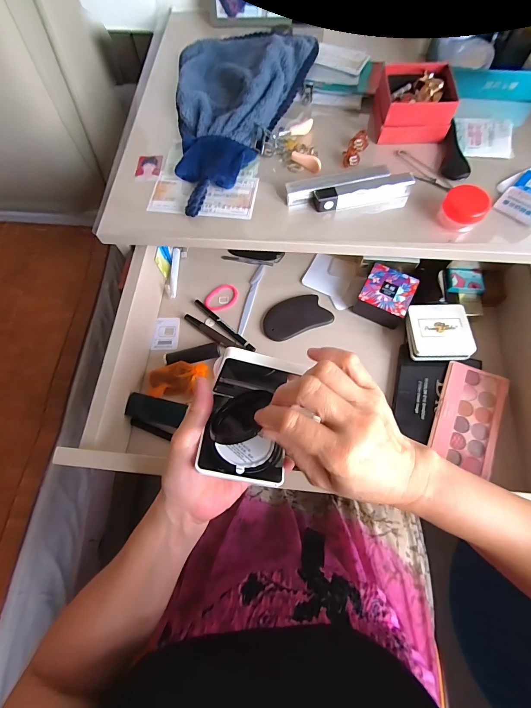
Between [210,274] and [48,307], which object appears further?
[48,307]

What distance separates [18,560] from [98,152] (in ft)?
2.487

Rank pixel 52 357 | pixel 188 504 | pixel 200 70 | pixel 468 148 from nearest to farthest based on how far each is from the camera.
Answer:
pixel 188 504, pixel 468 148, pixel 200 70, pixel 52 357

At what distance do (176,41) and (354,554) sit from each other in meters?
0.881

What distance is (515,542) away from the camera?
228mm

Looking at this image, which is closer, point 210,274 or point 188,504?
point 188,504

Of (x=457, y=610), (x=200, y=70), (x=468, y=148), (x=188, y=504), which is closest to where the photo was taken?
(x=188, y=504)

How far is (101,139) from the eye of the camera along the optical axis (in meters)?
0.659

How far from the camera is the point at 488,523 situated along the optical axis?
231 millimetres

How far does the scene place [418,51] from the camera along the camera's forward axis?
1.701 ft

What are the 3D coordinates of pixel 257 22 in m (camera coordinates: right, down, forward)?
(-0.014, -0.563, 0.550)

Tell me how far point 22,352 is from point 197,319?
410 millimetres

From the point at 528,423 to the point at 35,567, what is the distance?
77.4 centimetres

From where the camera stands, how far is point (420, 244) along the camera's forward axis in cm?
40.0

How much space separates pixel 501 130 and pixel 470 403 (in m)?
0.370

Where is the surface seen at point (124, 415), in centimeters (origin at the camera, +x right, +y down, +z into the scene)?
(-18.7, 8.2, 43.0)

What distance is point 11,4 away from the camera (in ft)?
1.461

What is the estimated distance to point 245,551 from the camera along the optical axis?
463mm

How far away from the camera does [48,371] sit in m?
0.627

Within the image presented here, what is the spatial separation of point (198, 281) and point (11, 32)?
0.426m

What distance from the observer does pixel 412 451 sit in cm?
23.6

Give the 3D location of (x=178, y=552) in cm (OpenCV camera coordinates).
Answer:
(-7.7, 17.6, 28.7)

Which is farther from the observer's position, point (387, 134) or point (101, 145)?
point (101, 145)
